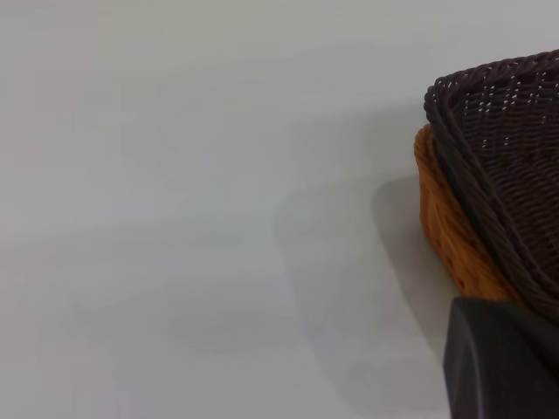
Q1. I want to know how far the spot at (442, 136) is from the camera.
A1. 36.4 centimeters

Q2. I want to know how far the spot at (316, 124) is from the camera.
A2. 51.3 centimeters

Q3. I want to know how far the spot at (171, 37) is from the camera.
A3. 56.6 centimeters

Q4. I want to know how far the spot at (422, 50) is from the camera.
A4. 56.6 centimeters

Q5. I want to know how far the spot at (351, 164) is from the camera.
A5. 49.5 centimeters

Q6. I want to know how far the spot at (19, 389) is from the camera.
A6. 37.3 centimeters

Q7. What's the camera's distance to the spot at (346, 261)?
A7. 44.7 centimeters

